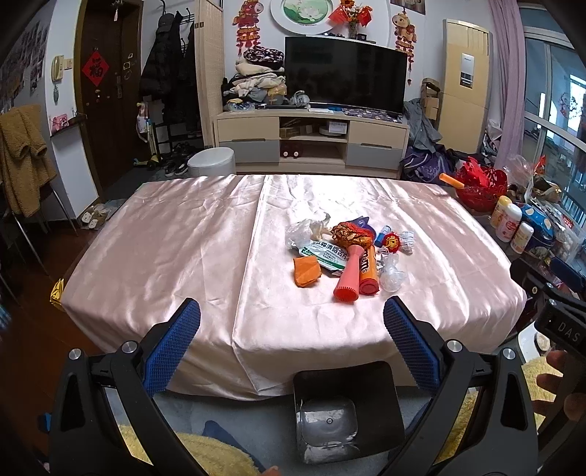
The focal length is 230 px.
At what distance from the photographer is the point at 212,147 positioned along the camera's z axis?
5.061 ft

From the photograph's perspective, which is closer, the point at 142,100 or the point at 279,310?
the point at 279,310

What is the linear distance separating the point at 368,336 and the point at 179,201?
54.5 cm

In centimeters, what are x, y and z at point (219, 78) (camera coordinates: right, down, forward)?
(-61.0, -128.7, 145.0)

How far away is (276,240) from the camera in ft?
1.401

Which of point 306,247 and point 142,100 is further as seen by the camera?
point 142,100

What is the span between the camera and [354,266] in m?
0.332

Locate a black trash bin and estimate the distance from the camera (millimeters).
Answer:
[344,403], 463 millimeters

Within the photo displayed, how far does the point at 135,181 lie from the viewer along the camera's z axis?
166.6 cm

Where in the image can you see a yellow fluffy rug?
(205,450)

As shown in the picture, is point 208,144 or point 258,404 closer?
point 258,404

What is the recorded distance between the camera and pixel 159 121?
5.583ft

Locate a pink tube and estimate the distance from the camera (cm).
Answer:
(348, 275), 31.8 cm

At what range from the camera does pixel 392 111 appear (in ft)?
5.556

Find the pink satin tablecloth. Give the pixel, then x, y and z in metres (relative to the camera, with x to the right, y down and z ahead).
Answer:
(183, 249), at (-0.213, 0.027, 0.400)

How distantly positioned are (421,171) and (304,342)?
5.518 ft

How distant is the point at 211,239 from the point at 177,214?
0.521 feet

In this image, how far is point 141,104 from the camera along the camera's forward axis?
1504 mm

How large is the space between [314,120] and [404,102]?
927 millimetres

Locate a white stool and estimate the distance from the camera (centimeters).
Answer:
(211,163), 124.2 centimeters

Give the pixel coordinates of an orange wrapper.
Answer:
[307,271]

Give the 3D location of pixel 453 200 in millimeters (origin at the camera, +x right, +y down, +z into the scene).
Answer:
(506, -113, 578)

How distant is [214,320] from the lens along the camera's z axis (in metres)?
0.285
